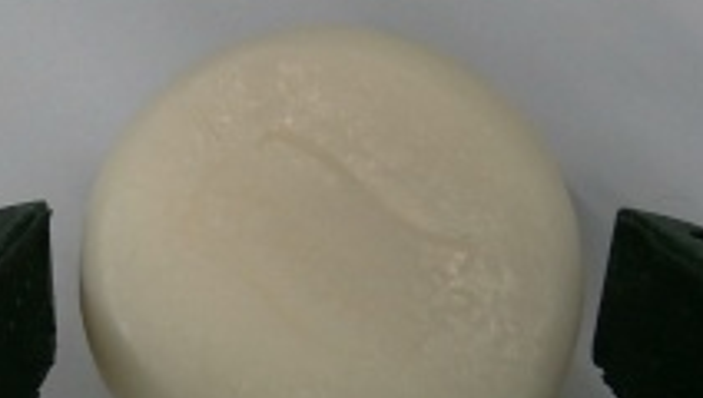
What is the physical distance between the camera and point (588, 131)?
5.18 inches

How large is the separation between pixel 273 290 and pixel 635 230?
0.144 ft

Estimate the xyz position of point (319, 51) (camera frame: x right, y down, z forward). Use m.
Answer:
(-0.005, -0.020, 0.097)

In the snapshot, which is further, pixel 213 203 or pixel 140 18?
pixel 140 18

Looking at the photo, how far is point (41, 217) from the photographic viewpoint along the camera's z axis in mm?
85

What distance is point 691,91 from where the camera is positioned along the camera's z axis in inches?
5.34

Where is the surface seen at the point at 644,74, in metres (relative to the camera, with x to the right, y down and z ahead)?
(0.051, -0.022, 0.136)

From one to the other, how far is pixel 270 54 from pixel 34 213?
3.7 cm

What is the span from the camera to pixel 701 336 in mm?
81

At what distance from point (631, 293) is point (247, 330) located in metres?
0.047

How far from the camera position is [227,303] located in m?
0.087

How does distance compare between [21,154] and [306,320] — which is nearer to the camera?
[306,320]

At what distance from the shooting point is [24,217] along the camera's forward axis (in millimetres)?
83

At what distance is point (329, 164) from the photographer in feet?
0.303

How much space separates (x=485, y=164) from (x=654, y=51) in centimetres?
6.0

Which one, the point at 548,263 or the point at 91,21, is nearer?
the point at 548,263

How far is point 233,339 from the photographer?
0.283 ft

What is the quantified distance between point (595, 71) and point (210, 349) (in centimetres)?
8.7

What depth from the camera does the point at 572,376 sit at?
0.395 feet

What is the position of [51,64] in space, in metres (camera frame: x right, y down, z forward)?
(-0.054, -0.024, 0.124)
